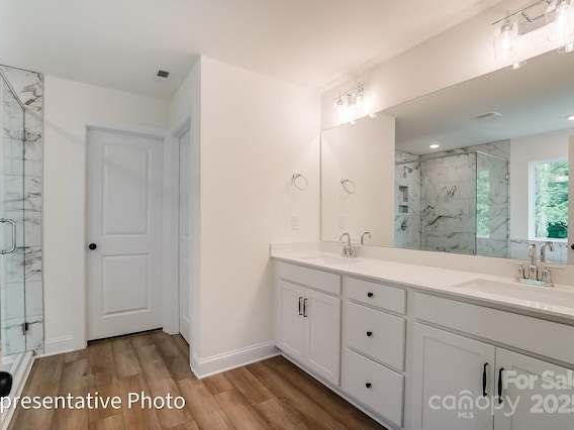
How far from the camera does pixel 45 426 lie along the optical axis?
1681 millimetres

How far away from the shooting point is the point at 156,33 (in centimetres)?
196

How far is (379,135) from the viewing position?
2.39 m

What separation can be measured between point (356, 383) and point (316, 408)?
306 millimetres

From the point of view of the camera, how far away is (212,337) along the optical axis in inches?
89.7

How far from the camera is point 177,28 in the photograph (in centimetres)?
192

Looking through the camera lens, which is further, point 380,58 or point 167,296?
point 167,296

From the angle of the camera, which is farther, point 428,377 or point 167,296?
point 167,296

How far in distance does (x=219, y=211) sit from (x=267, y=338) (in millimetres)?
1171

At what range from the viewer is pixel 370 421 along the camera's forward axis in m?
1.74

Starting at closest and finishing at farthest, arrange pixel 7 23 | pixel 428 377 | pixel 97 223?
pixel 428 377
pixel 7 23
pixel 97 223

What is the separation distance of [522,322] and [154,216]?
304 centimetres

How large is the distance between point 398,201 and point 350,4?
133 cm

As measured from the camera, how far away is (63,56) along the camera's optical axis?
2.23 metres

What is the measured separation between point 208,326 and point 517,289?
6.46 ft

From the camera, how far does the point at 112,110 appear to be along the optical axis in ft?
9.25

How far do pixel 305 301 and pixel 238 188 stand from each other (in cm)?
103

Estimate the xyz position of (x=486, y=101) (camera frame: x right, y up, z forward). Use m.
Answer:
(1.19, 0.68, 1.78)

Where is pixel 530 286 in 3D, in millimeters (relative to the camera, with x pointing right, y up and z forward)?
(1196, -351, 1478)

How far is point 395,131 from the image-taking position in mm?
2263

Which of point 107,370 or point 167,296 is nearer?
point 107,370

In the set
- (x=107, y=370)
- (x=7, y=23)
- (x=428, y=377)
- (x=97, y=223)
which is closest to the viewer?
(x=428, y=377)

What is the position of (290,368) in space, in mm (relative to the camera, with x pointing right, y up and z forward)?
(26, -1218, 2352)
